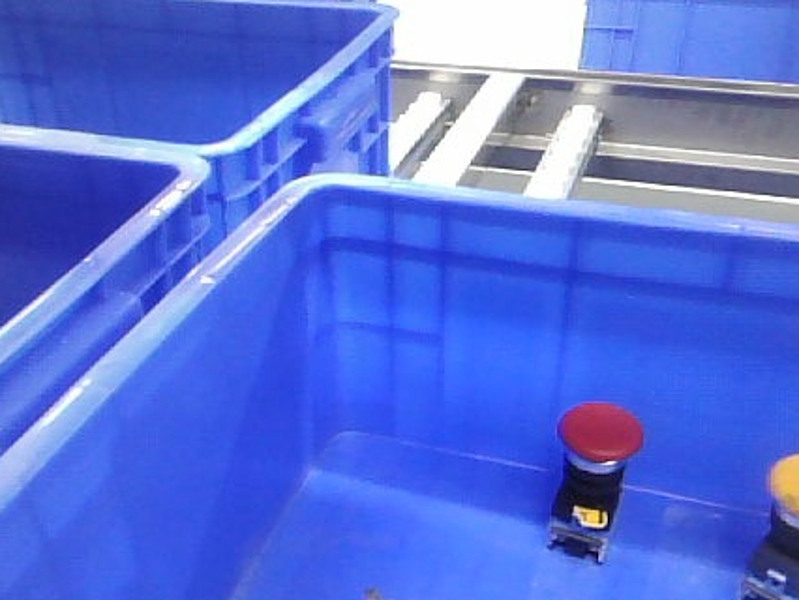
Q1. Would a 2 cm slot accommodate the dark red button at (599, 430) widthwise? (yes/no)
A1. no

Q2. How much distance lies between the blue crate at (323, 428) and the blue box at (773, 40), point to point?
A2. approx. 83.0 cm

